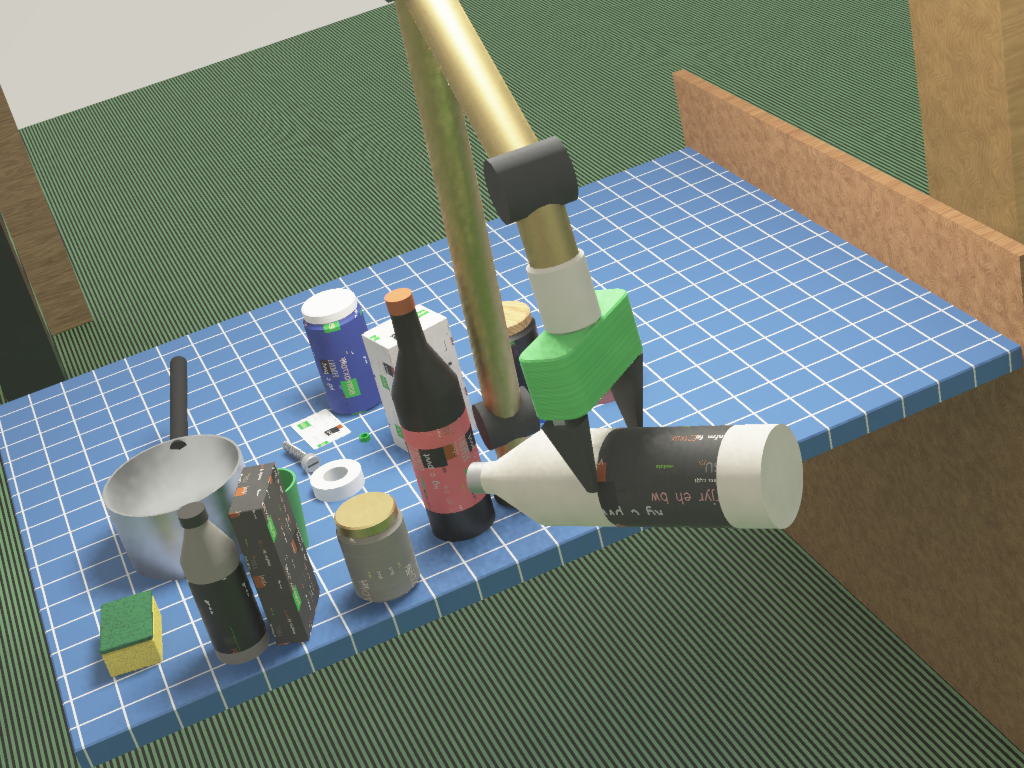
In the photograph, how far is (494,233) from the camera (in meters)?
2.60

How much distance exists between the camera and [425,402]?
71.07 inches

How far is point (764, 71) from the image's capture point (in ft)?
16.10

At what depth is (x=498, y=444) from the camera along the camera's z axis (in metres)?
1.89

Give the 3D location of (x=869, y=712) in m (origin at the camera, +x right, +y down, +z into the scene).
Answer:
(0.544, 0.500, 2.538)

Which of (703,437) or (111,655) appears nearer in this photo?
(703,437)

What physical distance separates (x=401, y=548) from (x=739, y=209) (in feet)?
3.03

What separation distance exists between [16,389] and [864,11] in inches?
111.67

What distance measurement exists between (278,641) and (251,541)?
0.13 metres

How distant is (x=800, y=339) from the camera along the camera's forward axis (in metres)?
2.11

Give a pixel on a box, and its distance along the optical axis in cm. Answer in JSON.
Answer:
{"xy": [275, 553], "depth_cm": 174.0}

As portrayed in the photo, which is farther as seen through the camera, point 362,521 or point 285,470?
point 285,470

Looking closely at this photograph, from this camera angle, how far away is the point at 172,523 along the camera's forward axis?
6.282 feet

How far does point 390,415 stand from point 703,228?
2.063 feet

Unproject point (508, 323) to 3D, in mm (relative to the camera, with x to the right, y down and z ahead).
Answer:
(-4, -74, 2034)

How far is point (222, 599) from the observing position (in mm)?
1749

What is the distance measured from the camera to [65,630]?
191.9cm

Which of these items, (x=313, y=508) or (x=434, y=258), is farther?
(x=434, y=258)
